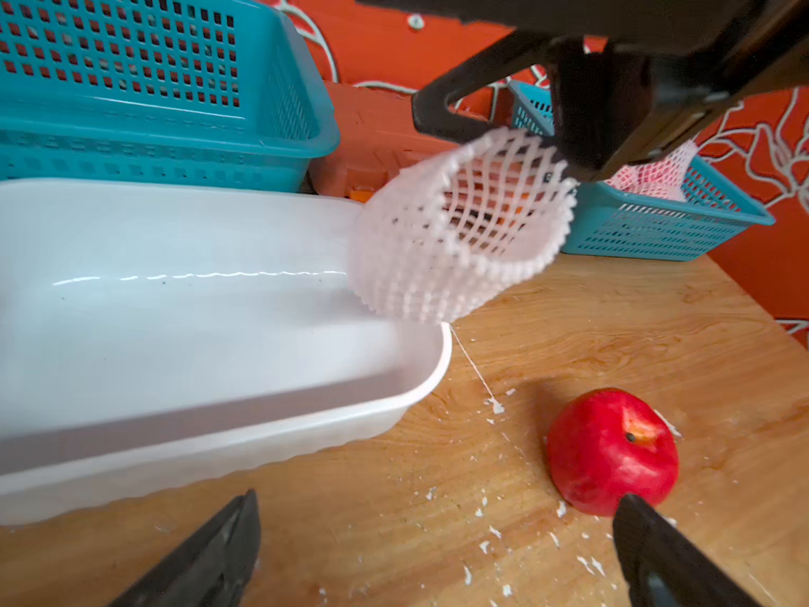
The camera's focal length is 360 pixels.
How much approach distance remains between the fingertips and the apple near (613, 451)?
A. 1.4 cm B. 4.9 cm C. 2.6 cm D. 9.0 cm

D

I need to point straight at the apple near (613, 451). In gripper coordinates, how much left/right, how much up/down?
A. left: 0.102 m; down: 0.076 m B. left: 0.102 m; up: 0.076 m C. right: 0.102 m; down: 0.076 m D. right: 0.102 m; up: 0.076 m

C

